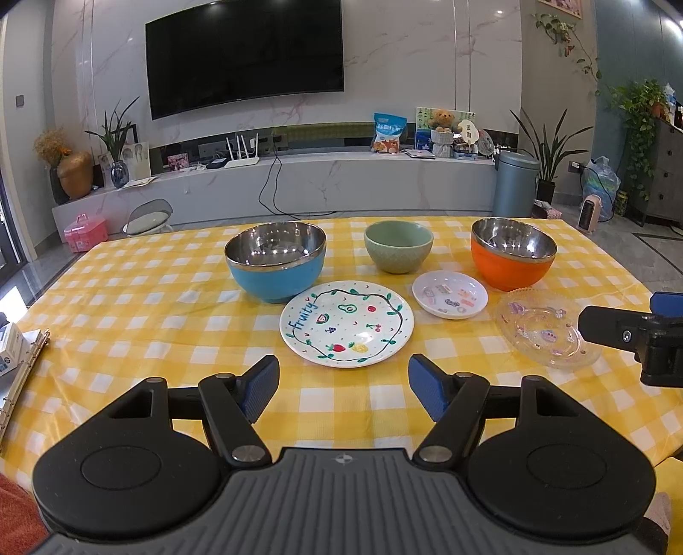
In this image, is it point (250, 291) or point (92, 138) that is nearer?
point (250, 291)

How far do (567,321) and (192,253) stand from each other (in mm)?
616

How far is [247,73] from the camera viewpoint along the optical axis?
150.0 cm

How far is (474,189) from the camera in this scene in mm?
1762

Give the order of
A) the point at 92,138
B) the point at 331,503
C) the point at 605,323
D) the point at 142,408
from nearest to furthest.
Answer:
the point at 331,503, the point at 142,408, the point at 605,323, the point at 92,138

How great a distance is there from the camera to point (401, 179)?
5.705 ft

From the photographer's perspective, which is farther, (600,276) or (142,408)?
(600,276)

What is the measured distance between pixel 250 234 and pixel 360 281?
0.16 meters

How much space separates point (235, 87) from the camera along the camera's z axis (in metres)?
1.54

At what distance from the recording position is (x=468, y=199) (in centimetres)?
179.7

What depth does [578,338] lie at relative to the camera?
319 mm

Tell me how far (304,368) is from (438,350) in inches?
5.61

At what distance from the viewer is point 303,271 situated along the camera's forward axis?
367mm

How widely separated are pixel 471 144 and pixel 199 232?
1.75 m

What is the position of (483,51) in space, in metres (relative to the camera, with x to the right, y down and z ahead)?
(0.916, -1.508, 1.497)

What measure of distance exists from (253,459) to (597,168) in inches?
107.52

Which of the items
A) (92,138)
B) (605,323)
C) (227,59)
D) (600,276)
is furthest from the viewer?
(92,138)

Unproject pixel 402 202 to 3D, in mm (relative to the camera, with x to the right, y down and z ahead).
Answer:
(353, -485, 1808)

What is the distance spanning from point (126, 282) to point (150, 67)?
1.83m

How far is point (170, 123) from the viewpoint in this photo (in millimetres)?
1695

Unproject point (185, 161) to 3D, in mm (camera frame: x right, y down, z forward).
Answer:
(-1051, -832, 1847)

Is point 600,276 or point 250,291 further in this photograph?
point 600,276

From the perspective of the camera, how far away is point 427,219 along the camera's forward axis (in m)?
0.63
